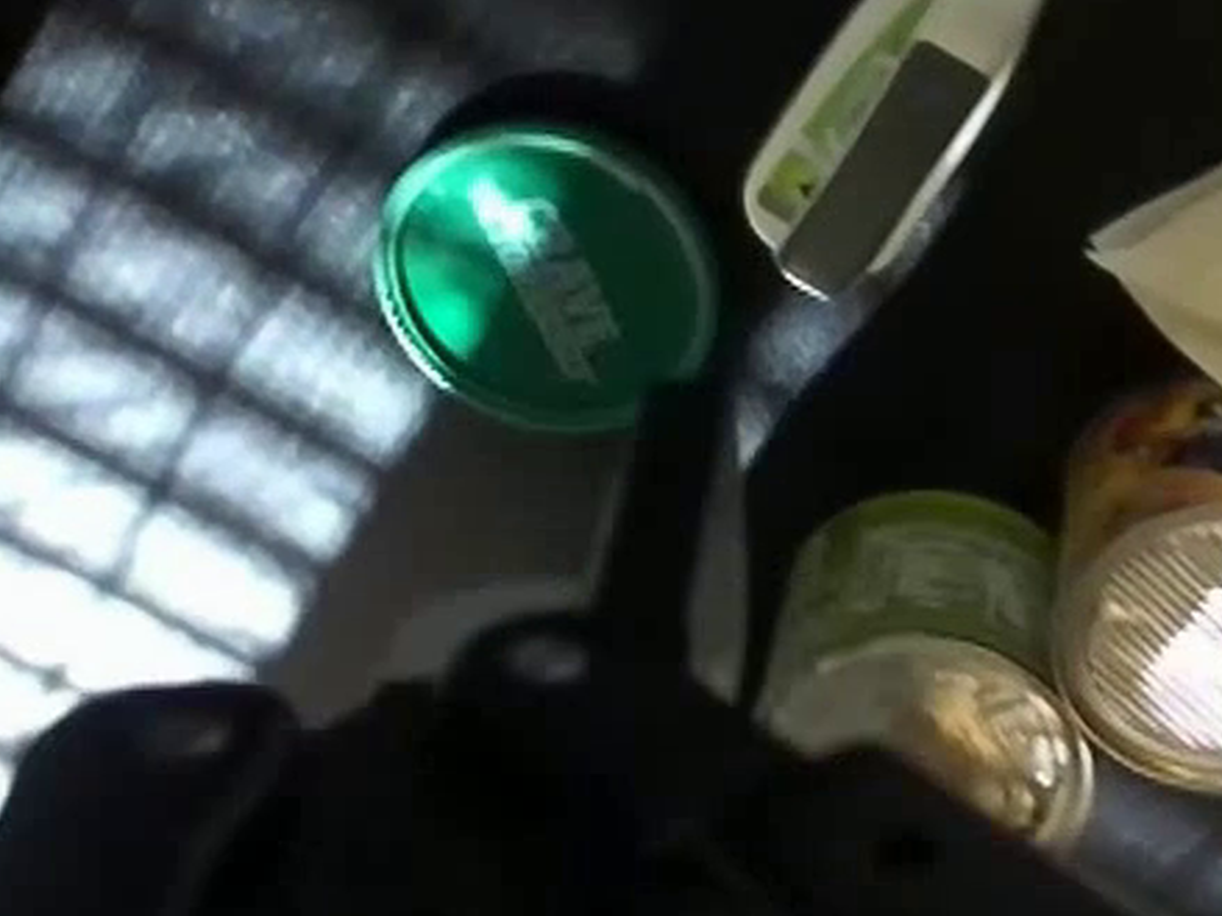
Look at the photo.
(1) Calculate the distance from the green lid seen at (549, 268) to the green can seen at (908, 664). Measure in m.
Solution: 0.133 m
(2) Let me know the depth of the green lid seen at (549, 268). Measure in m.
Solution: 0.513 m
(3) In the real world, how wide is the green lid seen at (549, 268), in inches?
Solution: 3.4 in
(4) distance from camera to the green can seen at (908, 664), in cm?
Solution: 50.0 cm
